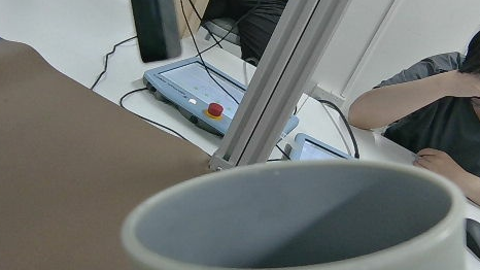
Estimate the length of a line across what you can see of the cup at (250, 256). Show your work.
Real size ≈ 7.6 cm
Opposite edges: (129, 256), (463, 256)
Size in the image = 463 − 129 = 334 px
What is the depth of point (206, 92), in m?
1.00
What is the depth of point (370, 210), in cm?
14.6
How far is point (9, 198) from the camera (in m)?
0.45
